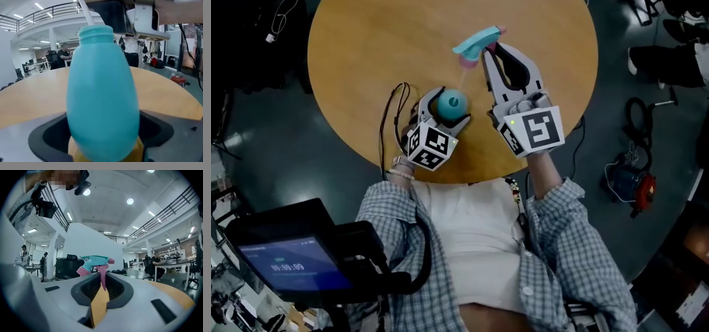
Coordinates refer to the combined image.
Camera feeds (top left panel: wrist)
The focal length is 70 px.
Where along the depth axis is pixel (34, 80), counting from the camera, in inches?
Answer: 14.8 inches
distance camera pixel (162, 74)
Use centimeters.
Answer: 209.8 centimeters
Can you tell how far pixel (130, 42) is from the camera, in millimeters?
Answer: 1145 millimeters
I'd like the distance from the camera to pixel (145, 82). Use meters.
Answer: 0.265 meters
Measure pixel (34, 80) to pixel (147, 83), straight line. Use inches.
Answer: 24.3 inches
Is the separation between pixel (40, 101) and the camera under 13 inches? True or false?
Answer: true
